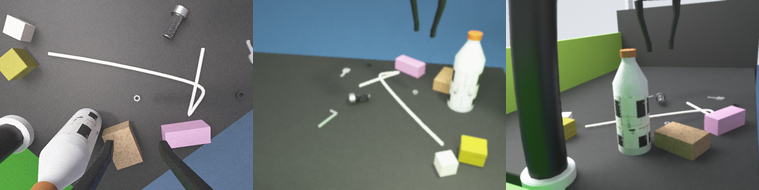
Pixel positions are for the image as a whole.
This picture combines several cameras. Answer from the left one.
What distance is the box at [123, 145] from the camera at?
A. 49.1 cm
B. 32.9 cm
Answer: B.
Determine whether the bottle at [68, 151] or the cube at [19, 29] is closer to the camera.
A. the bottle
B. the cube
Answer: A.
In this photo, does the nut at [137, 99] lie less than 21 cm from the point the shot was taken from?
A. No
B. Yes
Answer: A.
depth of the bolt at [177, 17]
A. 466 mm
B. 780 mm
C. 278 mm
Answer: C.
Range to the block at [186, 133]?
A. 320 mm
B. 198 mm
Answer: A.
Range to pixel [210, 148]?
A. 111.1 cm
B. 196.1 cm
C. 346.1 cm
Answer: A.
